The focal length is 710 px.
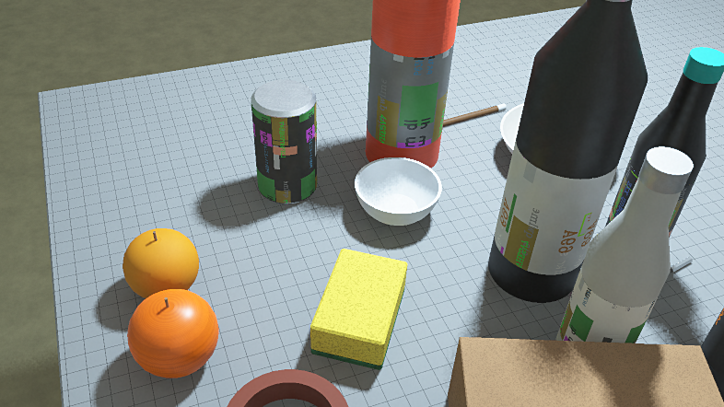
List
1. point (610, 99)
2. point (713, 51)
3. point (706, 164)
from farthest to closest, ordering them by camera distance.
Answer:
point (706, 164) → point (713, 51) → point (610, 99)

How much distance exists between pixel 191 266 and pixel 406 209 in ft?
0.80

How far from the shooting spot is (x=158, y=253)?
0.63 meters

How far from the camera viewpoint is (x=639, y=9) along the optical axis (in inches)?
45.52

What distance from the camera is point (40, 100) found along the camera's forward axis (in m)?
0.90

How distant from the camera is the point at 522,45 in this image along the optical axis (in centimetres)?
105.4

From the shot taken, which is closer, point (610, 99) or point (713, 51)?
point (610, 99)

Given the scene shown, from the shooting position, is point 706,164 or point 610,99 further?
point 706,164

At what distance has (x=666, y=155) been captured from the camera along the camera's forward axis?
1.569 ft

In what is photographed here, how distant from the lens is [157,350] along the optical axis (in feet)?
1.83

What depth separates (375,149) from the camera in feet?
2.66

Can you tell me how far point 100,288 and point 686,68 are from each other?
22.05 inches

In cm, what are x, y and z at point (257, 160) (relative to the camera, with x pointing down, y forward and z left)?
(-4.6, 75.0, 11.1)

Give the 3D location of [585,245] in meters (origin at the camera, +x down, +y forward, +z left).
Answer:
(0.038, 0.643, -0.203)

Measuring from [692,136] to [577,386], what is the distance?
24.8 cm

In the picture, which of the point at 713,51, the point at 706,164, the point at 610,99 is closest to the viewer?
the point at 610,99

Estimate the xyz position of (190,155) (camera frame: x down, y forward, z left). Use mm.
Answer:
(-57, 830, 202)

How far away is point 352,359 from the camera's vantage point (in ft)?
2.02

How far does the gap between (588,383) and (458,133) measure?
426mm

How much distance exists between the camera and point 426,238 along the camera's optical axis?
2.427 feet

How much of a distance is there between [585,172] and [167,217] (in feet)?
1.41

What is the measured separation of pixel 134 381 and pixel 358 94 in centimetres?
49.1
